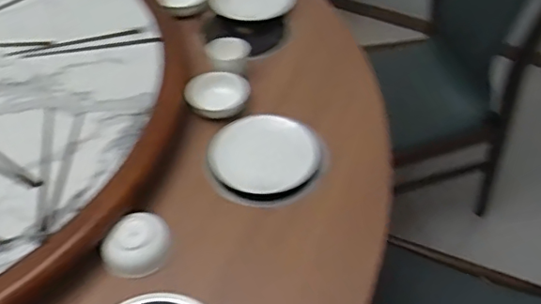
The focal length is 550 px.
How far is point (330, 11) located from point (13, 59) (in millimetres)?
730

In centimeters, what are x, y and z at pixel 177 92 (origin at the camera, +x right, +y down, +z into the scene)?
(-18.8, -12.0, 111.4)

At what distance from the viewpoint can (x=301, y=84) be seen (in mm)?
1181

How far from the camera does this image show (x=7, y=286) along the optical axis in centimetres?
82.6

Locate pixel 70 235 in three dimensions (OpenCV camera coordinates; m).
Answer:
(-0.318, 0.133, 0.884)

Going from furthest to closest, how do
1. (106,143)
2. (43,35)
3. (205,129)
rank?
1. (43,35)
2. (205,129)
3. (106,143)

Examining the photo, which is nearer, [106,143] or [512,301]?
[106,143]

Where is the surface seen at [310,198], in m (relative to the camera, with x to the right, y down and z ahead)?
(0.078, 0.090, 1.078)

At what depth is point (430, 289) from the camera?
1.144 m

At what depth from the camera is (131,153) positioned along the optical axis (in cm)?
99.3

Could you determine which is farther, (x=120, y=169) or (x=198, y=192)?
(x=198, y=192)

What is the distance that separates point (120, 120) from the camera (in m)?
1.037

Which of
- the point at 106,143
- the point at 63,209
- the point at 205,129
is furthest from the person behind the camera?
the point at 205,129

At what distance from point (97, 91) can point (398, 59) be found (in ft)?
3.353

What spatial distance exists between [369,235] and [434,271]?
23.3 cm

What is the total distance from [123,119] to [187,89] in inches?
6.20

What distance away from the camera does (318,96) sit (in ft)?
3.803

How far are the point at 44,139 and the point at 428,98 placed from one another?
1.188 meters

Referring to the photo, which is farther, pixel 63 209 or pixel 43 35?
pixel 43 35

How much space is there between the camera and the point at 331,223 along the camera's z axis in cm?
107.5

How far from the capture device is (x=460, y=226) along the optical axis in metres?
2.440

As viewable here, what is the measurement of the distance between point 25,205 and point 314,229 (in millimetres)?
518

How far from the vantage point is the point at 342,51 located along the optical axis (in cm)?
121.2
